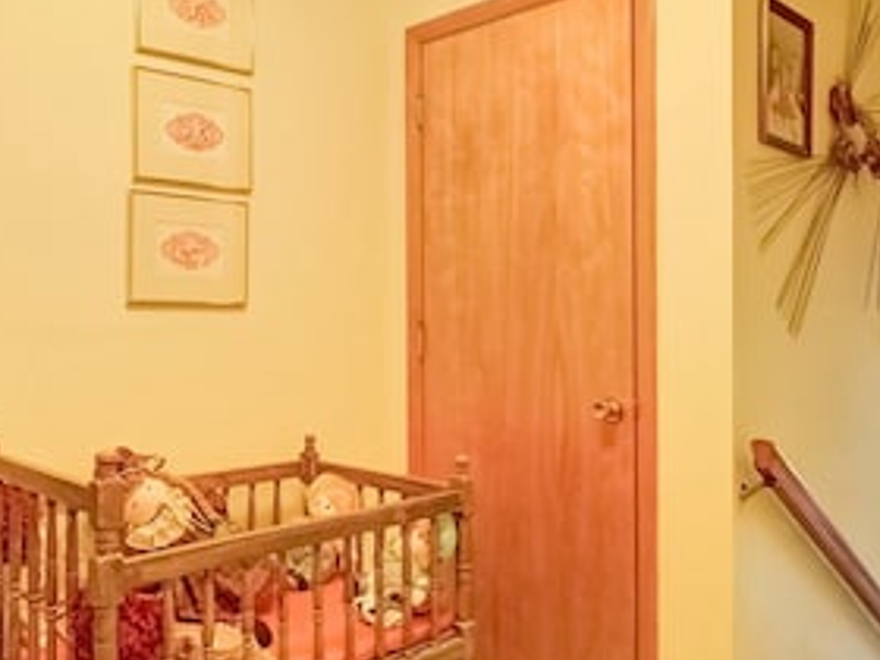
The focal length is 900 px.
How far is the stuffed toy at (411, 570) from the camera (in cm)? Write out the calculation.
Endpoints: (440, 516), (391, 626)
Physical size ≈ 29.0 cm
Size in pixels = √((440 - 391)² + (626 - 516)²) = 120 px
Depth = focal length × physical size / size in pixels = 900 × 29.0 / 120 = 217.5 cm
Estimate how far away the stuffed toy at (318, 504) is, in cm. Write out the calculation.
Endpoints: (331, 472), (316, 581)
Physical size ≈ 30.2 cm
Size in pixels = √((331 - 316)² + (581 - 472)²) = 110 px
Depth = focal length × physical size / size in pixels = 900 × 30.2 / 110 = 247.1 cm
